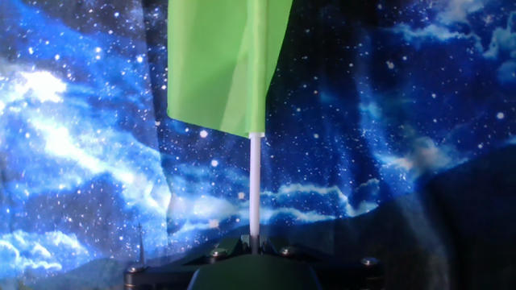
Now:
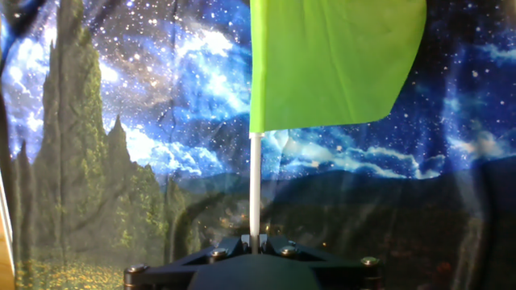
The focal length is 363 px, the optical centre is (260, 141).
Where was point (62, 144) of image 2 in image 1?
out of view
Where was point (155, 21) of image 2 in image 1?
out of view
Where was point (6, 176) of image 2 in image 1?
out of view
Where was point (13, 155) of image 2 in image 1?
out of view
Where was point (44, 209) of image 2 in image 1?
out of view
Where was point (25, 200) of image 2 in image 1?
out of view
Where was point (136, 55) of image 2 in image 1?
out of view
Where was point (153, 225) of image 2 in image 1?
out of view
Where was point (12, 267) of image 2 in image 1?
out of view
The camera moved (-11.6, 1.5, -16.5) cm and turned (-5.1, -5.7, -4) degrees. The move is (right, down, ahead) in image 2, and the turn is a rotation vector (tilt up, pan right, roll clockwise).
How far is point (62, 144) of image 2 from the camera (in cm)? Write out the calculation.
Match in image 1: out of view, so can't triangulate
Depth by eye ≈ 69.4 cm
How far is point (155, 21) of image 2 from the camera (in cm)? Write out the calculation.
Match in image 1: out of view, so can't triangulate
Depth by eye ≈ 63.1 cm
